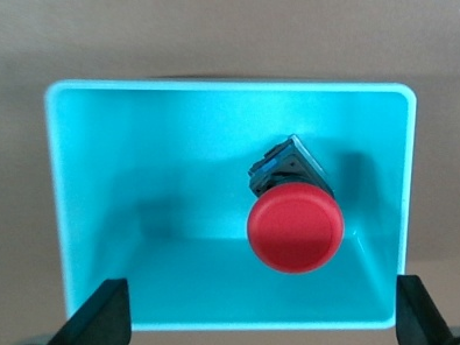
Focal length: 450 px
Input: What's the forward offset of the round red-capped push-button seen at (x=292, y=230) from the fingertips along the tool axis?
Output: 1.4 cm
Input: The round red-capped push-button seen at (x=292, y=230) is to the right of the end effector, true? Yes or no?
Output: yes
